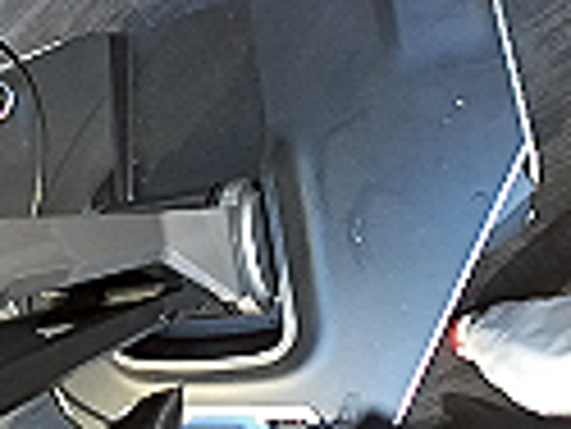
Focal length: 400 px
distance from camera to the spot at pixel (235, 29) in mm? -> 462
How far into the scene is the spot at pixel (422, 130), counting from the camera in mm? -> 383
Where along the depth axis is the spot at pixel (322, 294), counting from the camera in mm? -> 382
